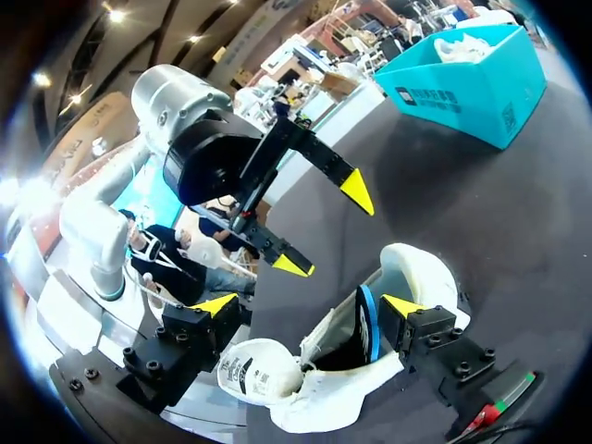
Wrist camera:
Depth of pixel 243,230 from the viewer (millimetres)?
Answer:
203 mm
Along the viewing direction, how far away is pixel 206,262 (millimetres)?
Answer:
1424 mm
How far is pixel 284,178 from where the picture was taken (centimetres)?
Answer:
124.1 cm
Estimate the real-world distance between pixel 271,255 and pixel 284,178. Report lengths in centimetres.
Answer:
111.0 cm
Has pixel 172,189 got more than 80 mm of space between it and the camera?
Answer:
yes
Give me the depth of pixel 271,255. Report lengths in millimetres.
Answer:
195 mm
